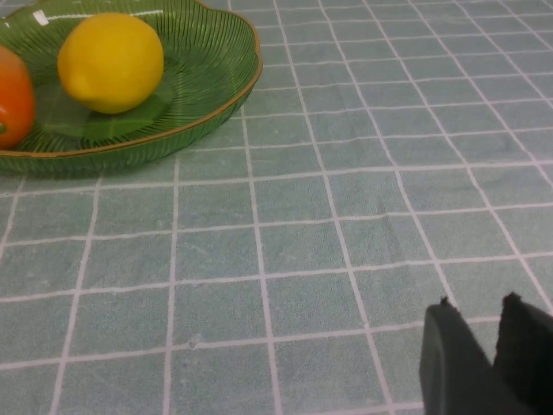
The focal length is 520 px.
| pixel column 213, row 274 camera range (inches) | 11.1 |
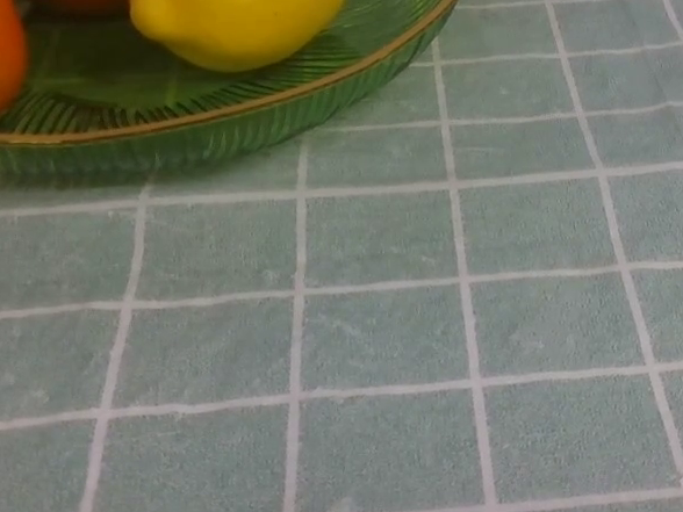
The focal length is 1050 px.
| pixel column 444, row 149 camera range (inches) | 14.1 |
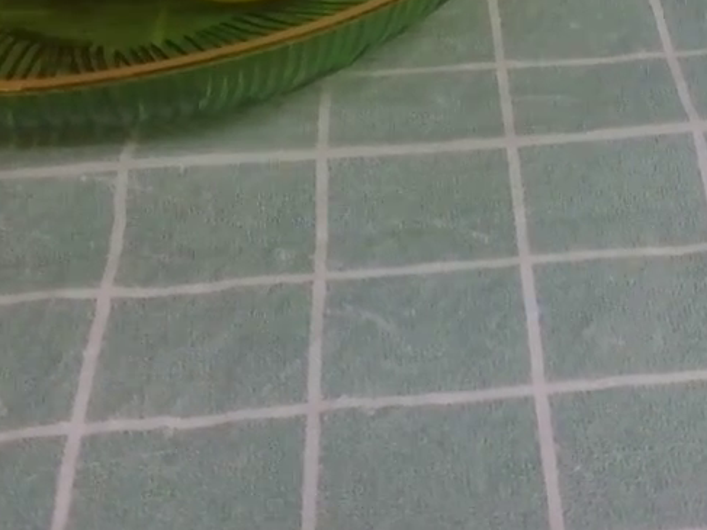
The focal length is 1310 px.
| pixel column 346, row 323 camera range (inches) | 11.9 |
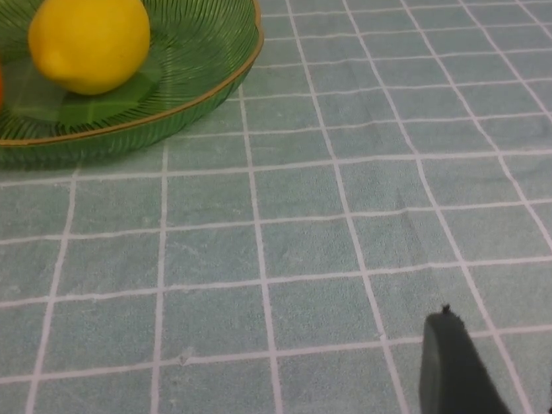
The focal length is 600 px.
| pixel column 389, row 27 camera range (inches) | 18.7 |
